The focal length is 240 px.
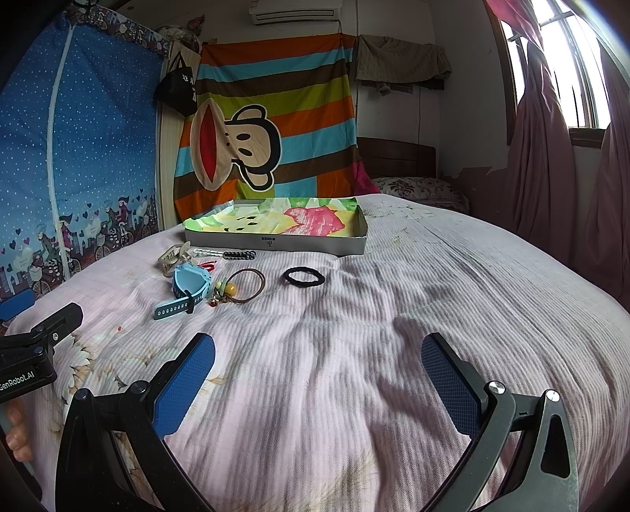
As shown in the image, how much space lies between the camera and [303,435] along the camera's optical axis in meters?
0.131

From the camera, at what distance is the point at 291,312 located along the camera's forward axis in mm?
269

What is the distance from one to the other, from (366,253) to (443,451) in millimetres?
311

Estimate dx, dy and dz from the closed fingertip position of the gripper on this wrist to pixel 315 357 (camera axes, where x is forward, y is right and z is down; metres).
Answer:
(0.070, -0.002, 0.043)

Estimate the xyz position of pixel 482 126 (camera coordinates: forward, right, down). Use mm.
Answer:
(1018, 1000, -838)

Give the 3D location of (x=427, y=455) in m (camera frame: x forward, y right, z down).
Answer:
(0.107, 0.071, 0.122)

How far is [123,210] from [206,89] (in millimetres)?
1117

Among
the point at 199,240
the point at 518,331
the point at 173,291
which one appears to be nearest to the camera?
the point at 518,331

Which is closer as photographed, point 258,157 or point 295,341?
point 295,341

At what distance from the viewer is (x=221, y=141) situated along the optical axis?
1.380 meters

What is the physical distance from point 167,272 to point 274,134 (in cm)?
155.6

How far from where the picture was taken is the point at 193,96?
3.590 feet

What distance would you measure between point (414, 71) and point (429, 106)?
1.101 feet

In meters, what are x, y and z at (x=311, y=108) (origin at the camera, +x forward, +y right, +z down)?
(1.512, -0.038, -1.158)

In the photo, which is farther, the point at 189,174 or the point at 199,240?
the point at 189,174

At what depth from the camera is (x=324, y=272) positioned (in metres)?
0.345

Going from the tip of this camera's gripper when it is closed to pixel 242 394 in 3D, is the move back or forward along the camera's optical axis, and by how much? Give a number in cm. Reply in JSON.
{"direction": "forward", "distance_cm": 2.3}

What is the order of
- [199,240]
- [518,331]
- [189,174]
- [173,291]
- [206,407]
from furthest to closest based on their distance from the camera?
1. [189,174]
2. [199,240]
3. [173,291]
4. [518,331]
5. [206,407]

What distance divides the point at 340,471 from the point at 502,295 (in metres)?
0.237

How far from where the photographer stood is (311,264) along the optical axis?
364 mm

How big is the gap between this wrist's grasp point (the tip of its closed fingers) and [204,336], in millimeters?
60

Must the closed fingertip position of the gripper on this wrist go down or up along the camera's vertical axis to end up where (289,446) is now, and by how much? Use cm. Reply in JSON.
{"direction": "down", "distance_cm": 7.9}

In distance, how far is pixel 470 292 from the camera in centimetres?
23.3

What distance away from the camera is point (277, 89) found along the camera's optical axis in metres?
1.453

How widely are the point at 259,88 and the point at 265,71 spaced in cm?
15.8

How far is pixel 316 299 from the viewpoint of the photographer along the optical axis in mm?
283

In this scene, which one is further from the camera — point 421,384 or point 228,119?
point 228,119
